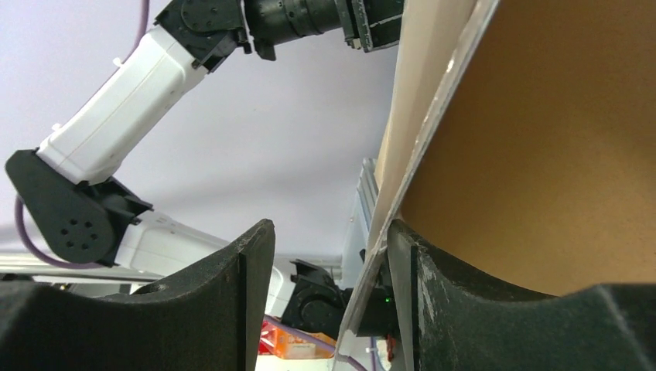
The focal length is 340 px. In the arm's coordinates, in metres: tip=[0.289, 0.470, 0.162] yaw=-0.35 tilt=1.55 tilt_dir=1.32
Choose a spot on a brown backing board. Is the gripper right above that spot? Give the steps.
Brown backing board: at (531, 195)
Where the gripper would land: (606, 245)
Offset right in the picture ≈ -0.031 m
Offset up in the picture ≈ 0.049 m
Picture right, in the arm's axes = (cos(yaw), sin(yaw)) = (cos(-0.35), sin(-0.35)) = (0.939, -0.343)
Picture up, in the arm's axes = (-sin(yaw), cos(yaw)) = (0.343, 0.939)
Move = offset right * picture right + offset up * picture up = -0.031 * (0.939, -0.343) + 0.049 * (0.343, 0.939) = (-0.012, 0.057) m
Target = tip + move = (0.289, 0.470) + (-0.012, 0.057) = (0.277, 0.527) m
Distance to move = sqrt((-0.012)^2 + 0.057^2) = 0.058 m
Lined up (within 0.02 m)? 0.058 >= 0.02, so no
